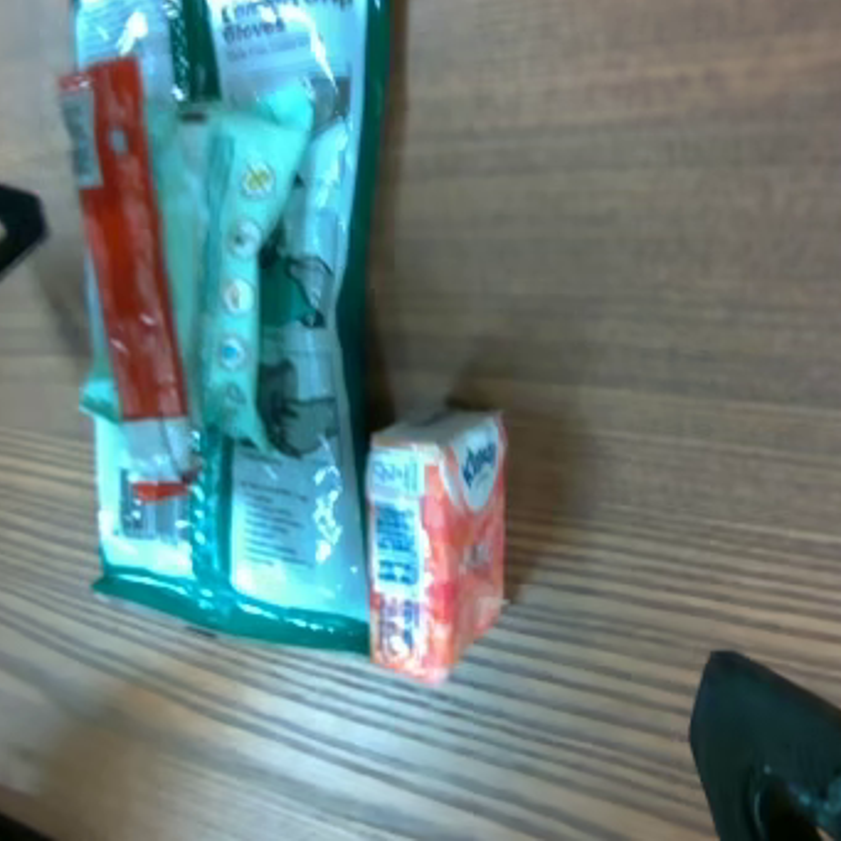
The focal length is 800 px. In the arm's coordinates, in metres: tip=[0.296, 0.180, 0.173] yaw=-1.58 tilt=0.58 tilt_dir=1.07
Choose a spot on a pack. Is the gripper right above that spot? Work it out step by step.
Pack: pixel (247, 30)
Spot straight below the gripper: (597, 426)
Offset right in the image ~ -0.117 m
Offset up in the image ~ 0.127 m
Image right, in the arm's axes = (cos(yaw), sin(yaw)) = (cos(-1.58), sin(-1.58)) = (-0.009, -1.000)
Image up, in the arm's axes = (-sin(yaw), cos(yaw)) = (1.000, -0.009)
Move = offset right * image right + offset up * image up = -0.117 * (-0.009, -1.000) + 0.127 * (1.000, -0.009) = (0.128, 0.116) m
Goal = tip + move = (0.296, 0.180) + (0.128, 0.116) = (0.424, 0.296) m
Distance to move = sqrt(0.128**2 + 0.116**2) = 0.173 m
Lined up (within 0.02 m)? 0.173 >= 0.02, so no
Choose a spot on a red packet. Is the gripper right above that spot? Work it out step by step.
Red packet: pixel (104, 99)
Spot straight below the gripper: (597, 426)
Offset right in the image ~ -0.153 m
Offset up in the image ~ 0.103 m
Image right, in the arm's axes = (cos(yaw), sin(yaw)) = (cos(-1.58), sin(-1.58)) = (-0.009, -1.000)
Image up, in the arm's axes = (-sin(yaw), cos(yaw)) = (1.000, -0.009)
Move = offset right * image right + offset up * image up = -0.153 * (-0.009, -1.000) + 0.103 * (1.000, -0.009) = (0.104, 0.152) m
Goal = tip + move = (0.296, 0.180) + (0.104, 0.152) = (0.400, 0.332) m
Distance to move = sqrt(0.104**2 + 0.152**2) = 0.184 m
Lined up (within 0.02 m)? 0.184 >= 0.02, so no
